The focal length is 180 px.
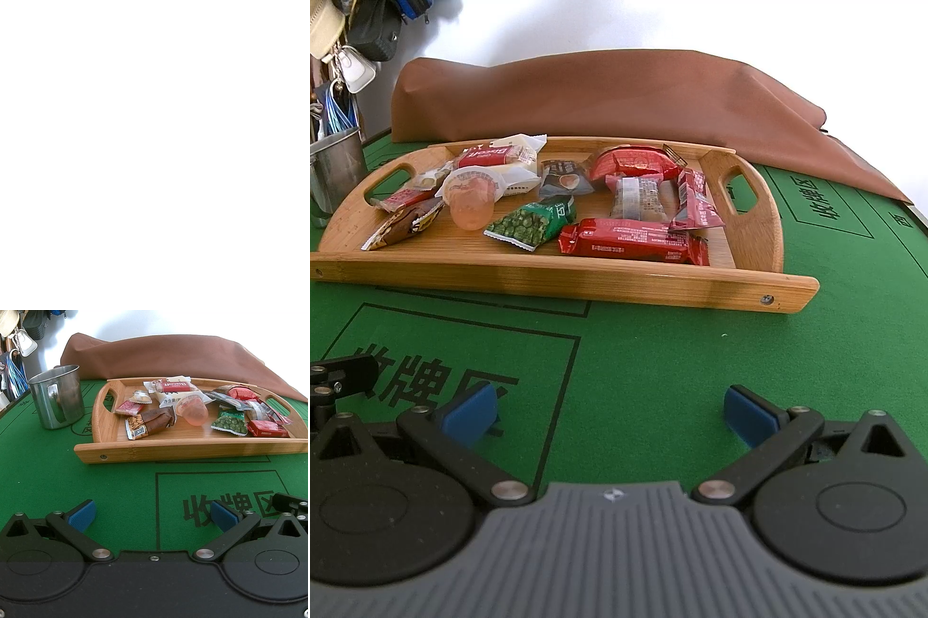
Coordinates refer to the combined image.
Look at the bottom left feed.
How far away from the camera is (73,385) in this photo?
236mm

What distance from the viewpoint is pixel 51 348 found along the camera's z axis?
0.744m

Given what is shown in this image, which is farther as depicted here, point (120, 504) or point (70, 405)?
point (70, 405)

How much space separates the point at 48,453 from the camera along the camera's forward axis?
214 mm

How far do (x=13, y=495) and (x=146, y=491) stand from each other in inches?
6.36

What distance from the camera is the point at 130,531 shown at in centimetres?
14.2

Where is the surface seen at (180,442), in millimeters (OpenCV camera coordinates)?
(27, -22, 183)

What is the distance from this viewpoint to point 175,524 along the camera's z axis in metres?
0.147

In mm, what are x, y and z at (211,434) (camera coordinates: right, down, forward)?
(78, -39, 229)

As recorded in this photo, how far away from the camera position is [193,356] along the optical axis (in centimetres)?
44.8

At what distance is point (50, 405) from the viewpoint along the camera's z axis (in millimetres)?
221

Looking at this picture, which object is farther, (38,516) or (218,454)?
(218,454)

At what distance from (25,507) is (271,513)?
260 millimetres

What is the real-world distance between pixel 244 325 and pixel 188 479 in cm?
100.7

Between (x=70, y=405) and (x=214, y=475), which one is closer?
(x=214, y=475)

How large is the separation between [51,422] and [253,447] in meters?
0.297

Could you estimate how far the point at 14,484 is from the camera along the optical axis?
0.172 meters

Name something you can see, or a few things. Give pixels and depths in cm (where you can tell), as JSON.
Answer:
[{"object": "green pea packet", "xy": [230, 423], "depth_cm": 22.2}, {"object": "steel mug", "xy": [56, 402], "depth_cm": 20.8}, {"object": "brown almond bar", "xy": [152, 423], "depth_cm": 22.1}, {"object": "Biscoff packet", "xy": [174, 386], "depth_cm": 27.1}, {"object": "pink jelly cup", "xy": [194, 411], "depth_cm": 22.8}, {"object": "hat", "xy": [3, 321]}]
